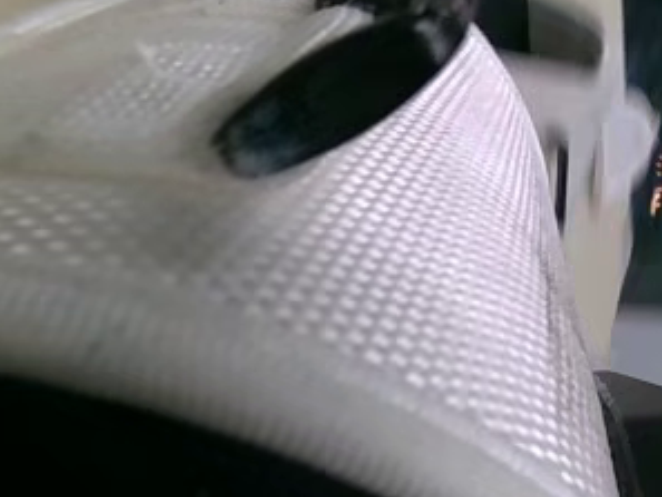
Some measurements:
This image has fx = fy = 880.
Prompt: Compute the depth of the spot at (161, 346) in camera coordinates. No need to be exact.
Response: 64 millimeters.

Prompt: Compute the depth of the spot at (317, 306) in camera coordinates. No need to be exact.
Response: 65 millimeters.

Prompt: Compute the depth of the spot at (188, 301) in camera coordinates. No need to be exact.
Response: 66 millimeters.

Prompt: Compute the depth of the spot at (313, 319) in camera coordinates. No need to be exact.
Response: 64 millimeters.

